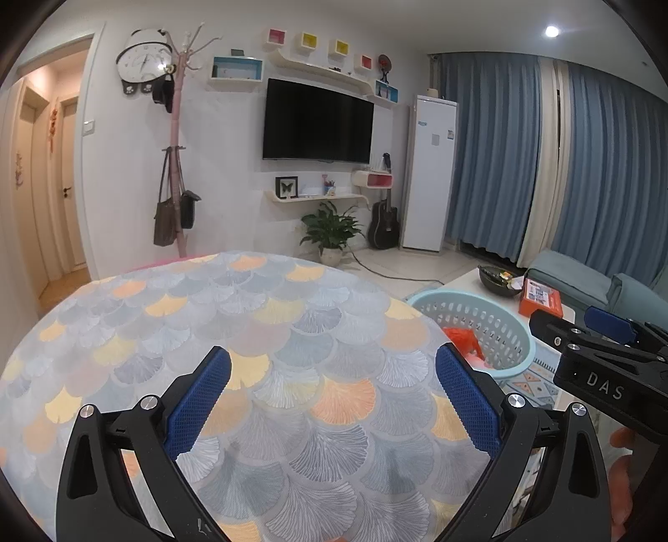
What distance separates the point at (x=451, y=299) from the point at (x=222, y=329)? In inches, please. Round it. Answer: 18 in
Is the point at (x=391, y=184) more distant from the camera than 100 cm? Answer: yes
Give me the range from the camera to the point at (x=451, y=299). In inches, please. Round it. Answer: 21 in
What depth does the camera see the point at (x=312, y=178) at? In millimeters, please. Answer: 2016 mm
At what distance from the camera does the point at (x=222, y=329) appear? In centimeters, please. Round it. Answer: 25 cm
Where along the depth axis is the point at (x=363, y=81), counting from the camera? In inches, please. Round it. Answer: 70 in
